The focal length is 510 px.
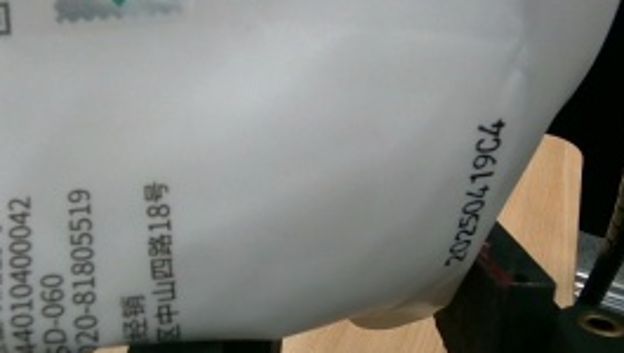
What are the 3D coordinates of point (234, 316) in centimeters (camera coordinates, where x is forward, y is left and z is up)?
(6.5, 1.0, -1.8)

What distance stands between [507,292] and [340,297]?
0.024 m

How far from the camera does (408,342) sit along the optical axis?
215 mm

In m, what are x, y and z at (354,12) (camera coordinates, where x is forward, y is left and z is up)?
(0.059, -0.005, 0.018)

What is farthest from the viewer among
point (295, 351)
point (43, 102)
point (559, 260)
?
point (559, 260)

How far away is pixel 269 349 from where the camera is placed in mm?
72

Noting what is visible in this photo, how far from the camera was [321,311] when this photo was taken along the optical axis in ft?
0.227

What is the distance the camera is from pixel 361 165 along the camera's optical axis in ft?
0.201

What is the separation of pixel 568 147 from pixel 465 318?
0.325 m

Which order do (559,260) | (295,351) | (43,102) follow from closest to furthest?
(43,102)
(295,351)
(559,260)

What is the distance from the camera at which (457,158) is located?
0.065m

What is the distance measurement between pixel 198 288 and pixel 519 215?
269 mm

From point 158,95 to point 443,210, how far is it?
3.8cm

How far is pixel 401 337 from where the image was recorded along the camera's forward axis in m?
0.217

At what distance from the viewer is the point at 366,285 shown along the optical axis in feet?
0.226

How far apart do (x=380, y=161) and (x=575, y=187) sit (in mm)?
306

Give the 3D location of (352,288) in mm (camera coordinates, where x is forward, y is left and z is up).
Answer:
(68, -5, -15)

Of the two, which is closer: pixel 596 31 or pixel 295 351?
pixel 596 31

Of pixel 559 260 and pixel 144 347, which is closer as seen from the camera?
pixel 144 347

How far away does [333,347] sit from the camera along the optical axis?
21.2cm

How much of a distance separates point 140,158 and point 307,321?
0.031 m

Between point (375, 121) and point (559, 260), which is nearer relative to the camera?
point (375, 121)

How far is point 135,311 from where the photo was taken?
62mm
